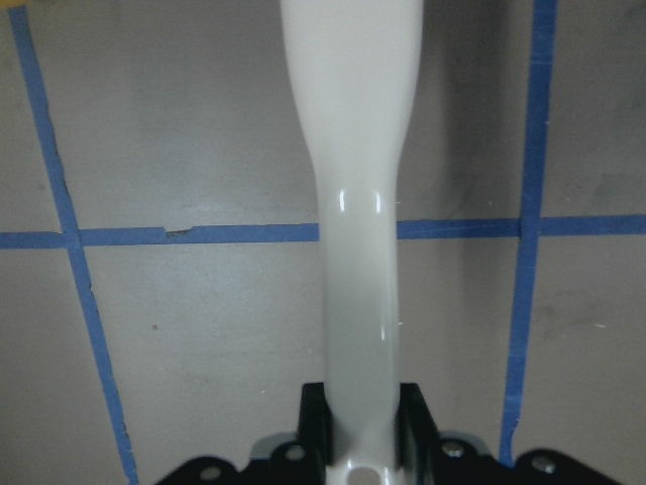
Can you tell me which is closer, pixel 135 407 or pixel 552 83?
pixel 552 83

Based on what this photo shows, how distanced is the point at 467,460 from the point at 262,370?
187 millimetres

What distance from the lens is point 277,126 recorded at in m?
0.23

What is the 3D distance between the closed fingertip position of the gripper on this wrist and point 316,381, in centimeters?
12.1

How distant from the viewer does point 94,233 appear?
259mm

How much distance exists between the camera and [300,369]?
0.28 meters

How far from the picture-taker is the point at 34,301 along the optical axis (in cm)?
27.9

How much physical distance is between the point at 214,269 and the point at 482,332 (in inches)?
5.97

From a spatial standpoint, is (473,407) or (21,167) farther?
(473,407)

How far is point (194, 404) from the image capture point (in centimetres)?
29.4

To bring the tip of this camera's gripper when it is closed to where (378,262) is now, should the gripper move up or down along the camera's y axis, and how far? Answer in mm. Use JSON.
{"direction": "up", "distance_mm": 53}

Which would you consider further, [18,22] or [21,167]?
[21,167]

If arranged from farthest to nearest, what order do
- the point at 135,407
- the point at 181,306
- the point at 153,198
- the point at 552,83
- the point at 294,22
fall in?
1. the point at 135,407
2. the point at 181,306
3. the point at 153,198
4. the point at 552,83
5. the point at 294,22

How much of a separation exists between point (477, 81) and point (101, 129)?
0.19 m

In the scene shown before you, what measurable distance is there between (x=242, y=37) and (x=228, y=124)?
40mm

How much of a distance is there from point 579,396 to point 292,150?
21.1 centimetres

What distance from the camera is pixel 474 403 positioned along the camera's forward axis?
0.27 metres

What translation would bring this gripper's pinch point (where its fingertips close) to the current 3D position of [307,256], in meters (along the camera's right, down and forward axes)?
(-0.021, -0.051, 0.091)

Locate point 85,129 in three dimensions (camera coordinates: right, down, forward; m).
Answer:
(-0.122, -0.058, 0.239)

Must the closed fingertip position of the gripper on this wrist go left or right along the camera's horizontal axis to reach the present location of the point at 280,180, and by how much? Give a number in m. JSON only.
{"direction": "left", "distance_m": 0.035}

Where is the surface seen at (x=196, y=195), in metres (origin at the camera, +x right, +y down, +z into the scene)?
(-0.067, -0.026, 0.245)

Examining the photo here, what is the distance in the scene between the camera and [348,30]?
124mm

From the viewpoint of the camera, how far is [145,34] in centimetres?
22.0

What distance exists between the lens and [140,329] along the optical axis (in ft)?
0.91

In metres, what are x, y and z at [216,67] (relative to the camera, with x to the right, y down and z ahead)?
(-0.051, -0.084, 0.222)

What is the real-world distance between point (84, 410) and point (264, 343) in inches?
5.36

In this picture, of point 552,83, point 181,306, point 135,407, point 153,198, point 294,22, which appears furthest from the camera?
point 135,407
